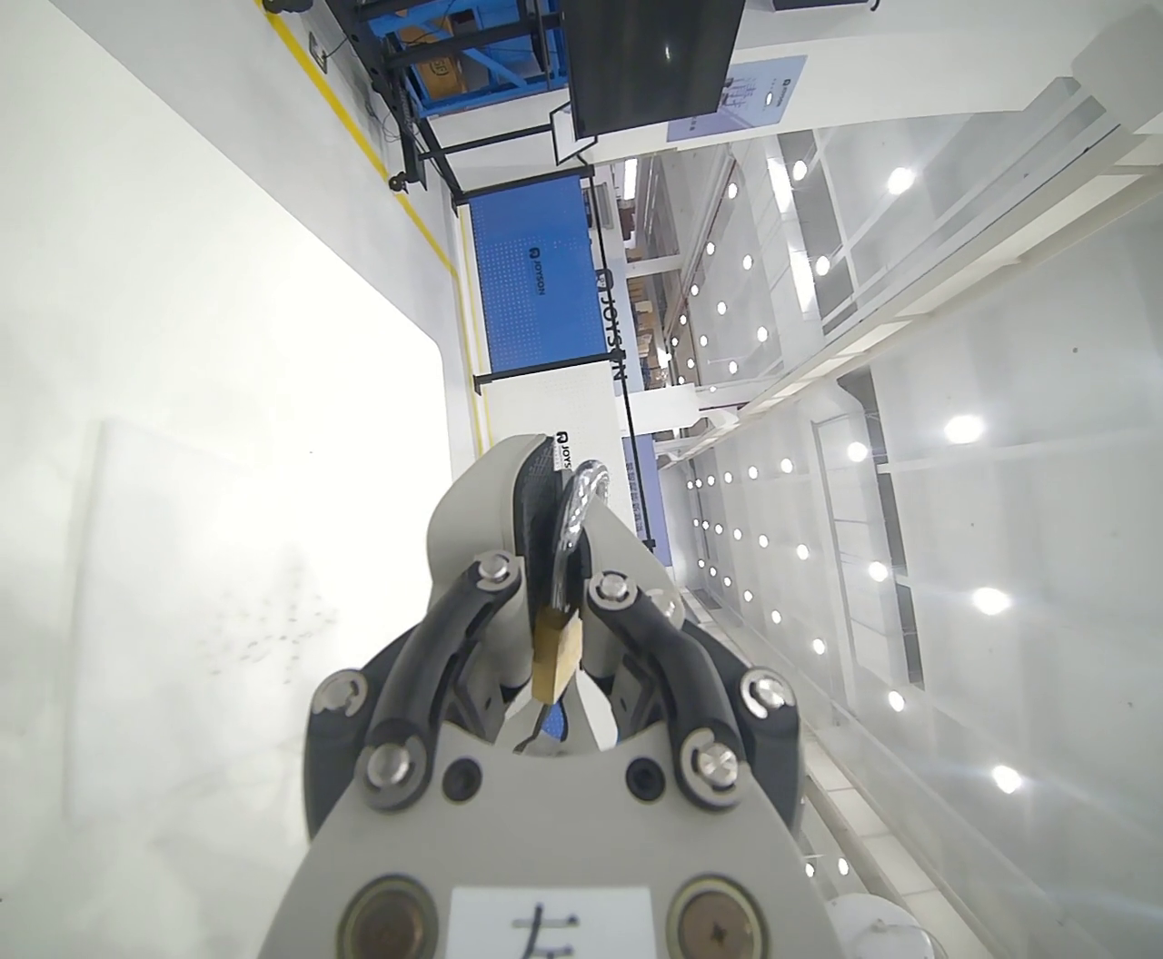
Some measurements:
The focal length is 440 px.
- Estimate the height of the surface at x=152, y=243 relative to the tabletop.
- Approximately 0.0 centimeters
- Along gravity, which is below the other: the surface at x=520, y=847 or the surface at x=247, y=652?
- The surface at x=247, y=652
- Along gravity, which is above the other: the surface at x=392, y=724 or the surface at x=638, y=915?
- The surface at x=638, y=915
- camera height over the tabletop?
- Approximately 26.4 centimeters
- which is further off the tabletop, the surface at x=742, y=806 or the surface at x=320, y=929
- The surface at x=742, y=806
